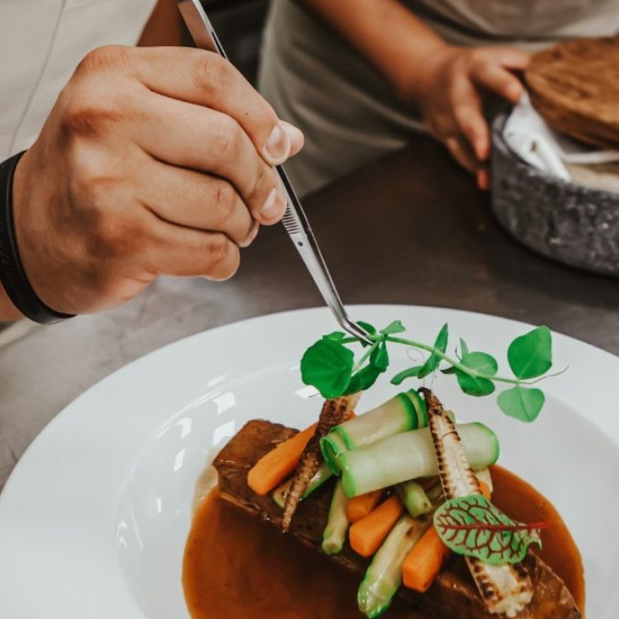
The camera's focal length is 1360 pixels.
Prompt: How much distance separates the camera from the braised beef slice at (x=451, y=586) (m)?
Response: about 0.508 meters

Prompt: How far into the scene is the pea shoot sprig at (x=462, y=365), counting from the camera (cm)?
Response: about 53.2 centimeters

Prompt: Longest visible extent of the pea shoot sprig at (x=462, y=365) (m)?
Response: about 0.100 meters

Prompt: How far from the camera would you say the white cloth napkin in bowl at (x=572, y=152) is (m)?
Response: about 0.729 meters

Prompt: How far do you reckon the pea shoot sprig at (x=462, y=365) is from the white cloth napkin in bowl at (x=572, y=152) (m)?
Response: about 0.238 meters

